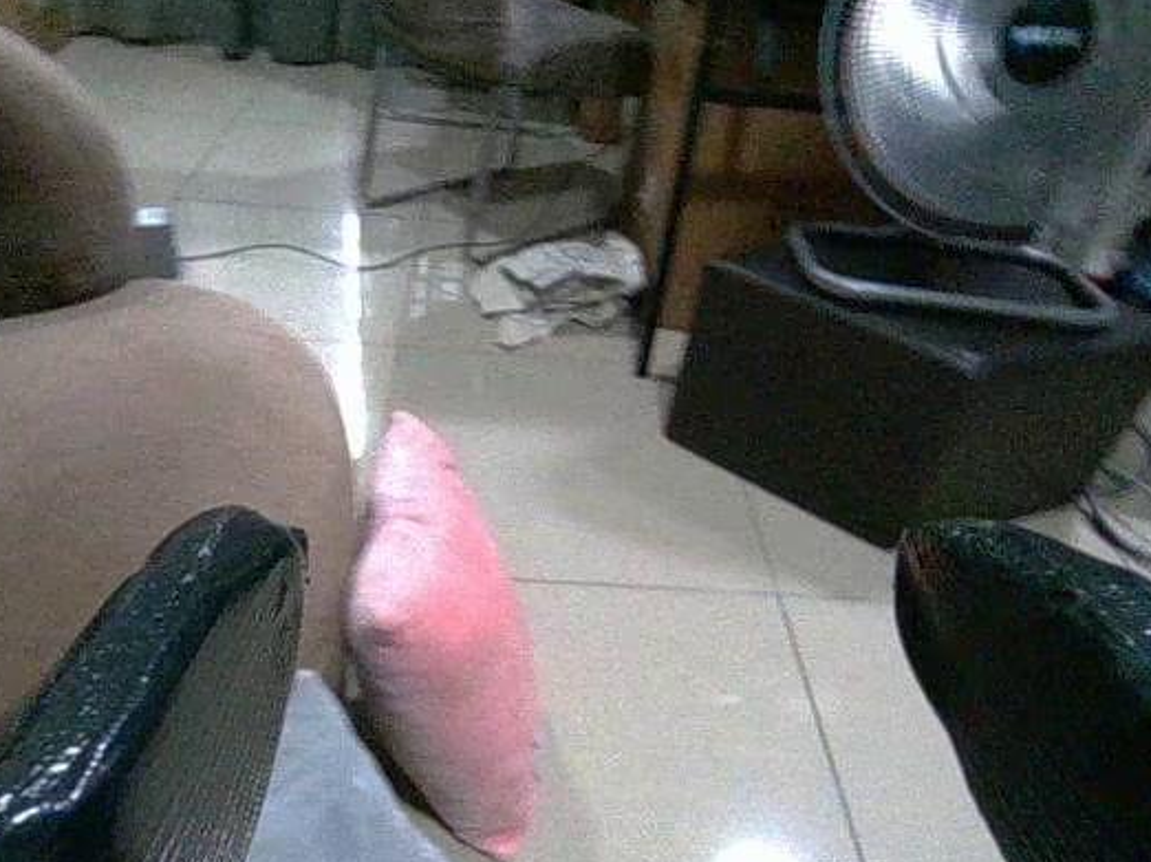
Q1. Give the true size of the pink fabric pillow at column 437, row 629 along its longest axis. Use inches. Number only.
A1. 15.8

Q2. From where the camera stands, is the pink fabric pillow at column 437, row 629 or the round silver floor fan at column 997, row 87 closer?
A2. pink fabric pillow

